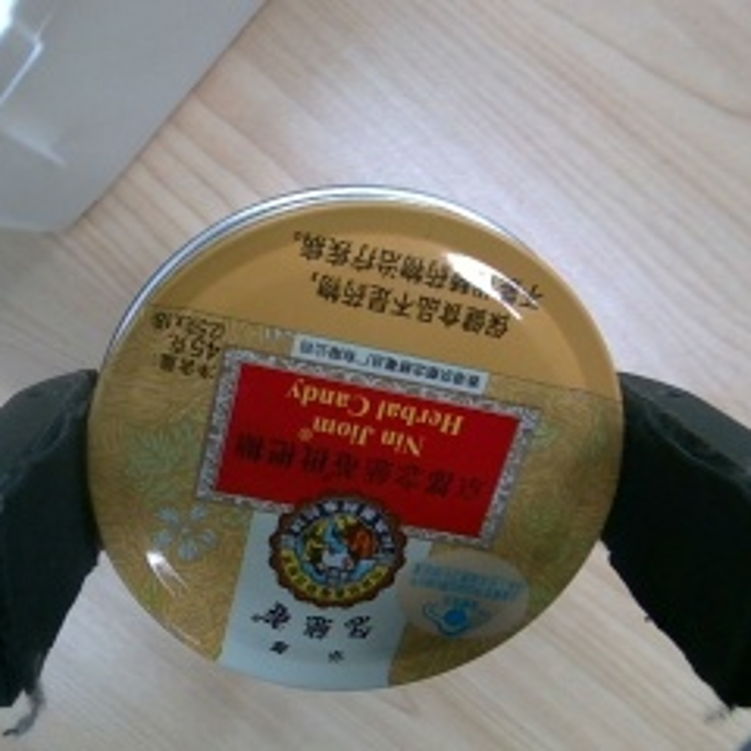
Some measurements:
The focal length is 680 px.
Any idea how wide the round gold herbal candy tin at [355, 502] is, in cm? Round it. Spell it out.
Six centimetres

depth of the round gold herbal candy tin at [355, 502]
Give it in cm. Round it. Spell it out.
Eight centimetres

